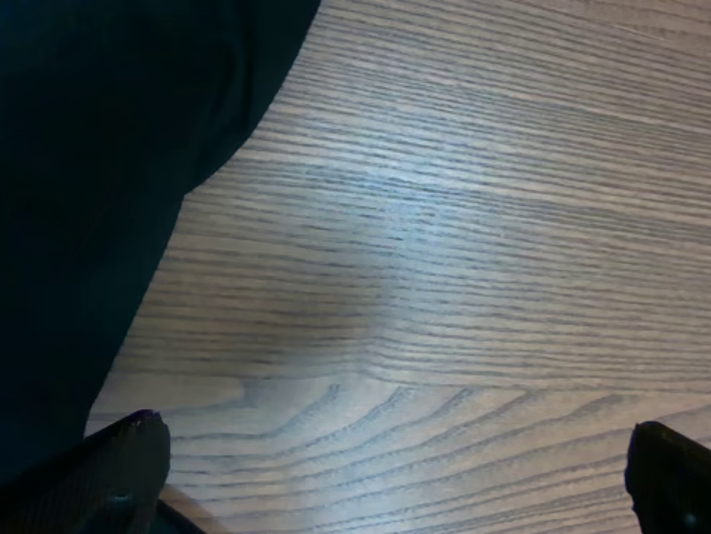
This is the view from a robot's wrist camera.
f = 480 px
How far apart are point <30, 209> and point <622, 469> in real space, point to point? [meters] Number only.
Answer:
0.294
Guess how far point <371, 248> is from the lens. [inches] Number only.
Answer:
8.0
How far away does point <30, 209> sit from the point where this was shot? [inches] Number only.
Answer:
6.8
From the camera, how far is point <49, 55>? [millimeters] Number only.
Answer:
163
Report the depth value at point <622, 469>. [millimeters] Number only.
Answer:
246
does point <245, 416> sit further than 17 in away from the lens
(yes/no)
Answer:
No
